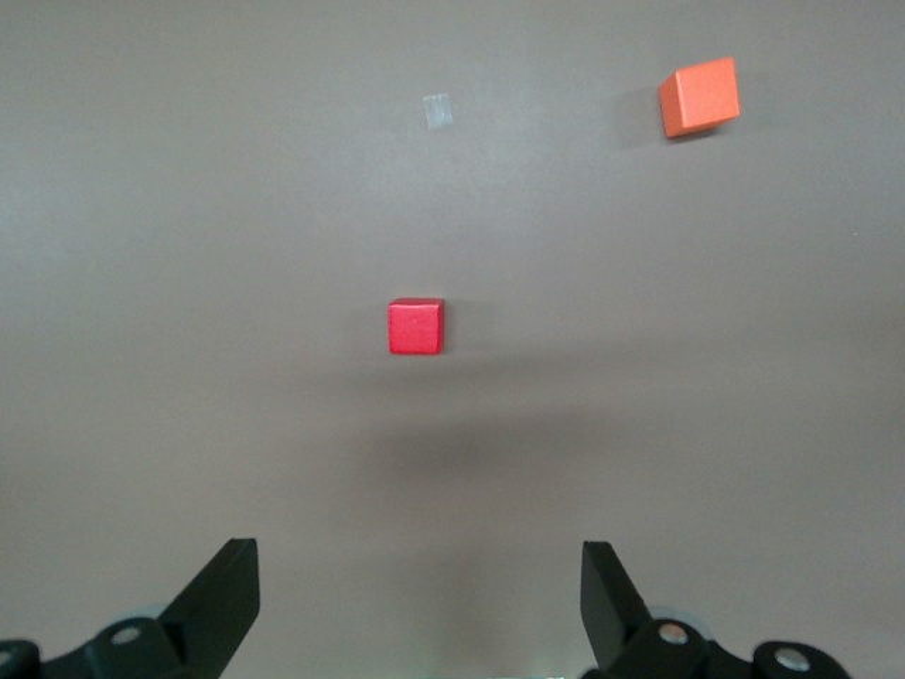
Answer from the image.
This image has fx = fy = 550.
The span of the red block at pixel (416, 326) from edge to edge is 52 millimeters.
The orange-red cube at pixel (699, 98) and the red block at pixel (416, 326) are 320 millimeters apart.
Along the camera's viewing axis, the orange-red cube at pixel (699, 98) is 471 millimeters out.
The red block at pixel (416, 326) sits 520 millimeters from the camera.
